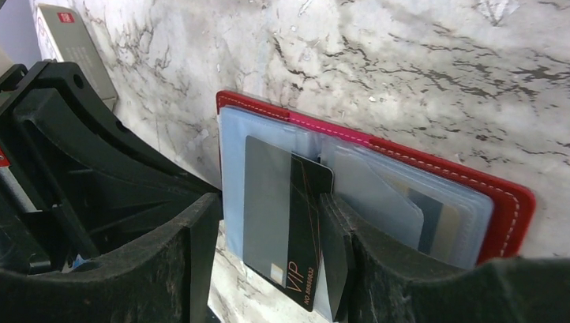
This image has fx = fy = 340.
What's the distance from my viewpoint to the spot at (260, 7)? Report lengths in millimeters.
162
What distance separates the spot at (474, 120) from the camera? Report lengths in millimeters.
108
Can you measure the spot at (474, 120) to the spot at (151, 128)? Report lengths in millimeters.
255
Quick one: depth of the spot at (227, 121)? Report lengths in millimeters.
184
Tell me the distance from the viewpoint to the spot at (151, 128). Report lengths in millimeters.
293
